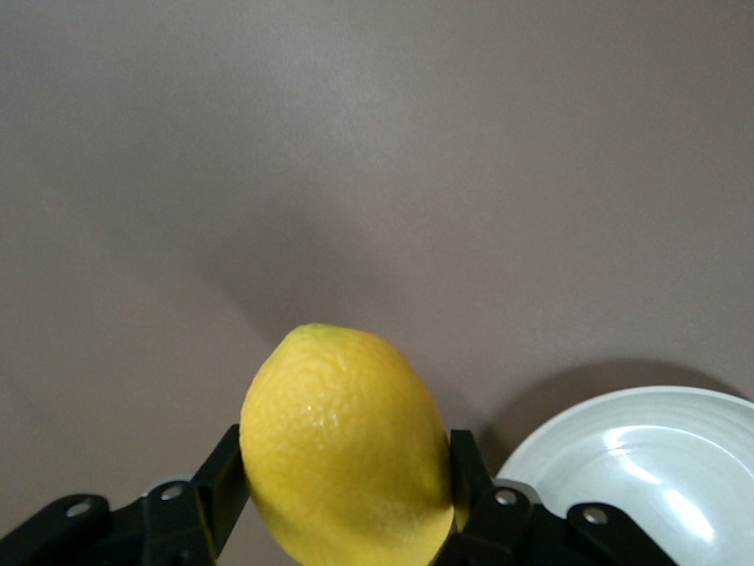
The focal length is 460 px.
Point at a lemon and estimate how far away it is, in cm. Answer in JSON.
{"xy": [344, 439], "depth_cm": 12.3}
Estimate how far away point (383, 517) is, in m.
0.124
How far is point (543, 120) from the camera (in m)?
0.258
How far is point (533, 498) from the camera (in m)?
0.114
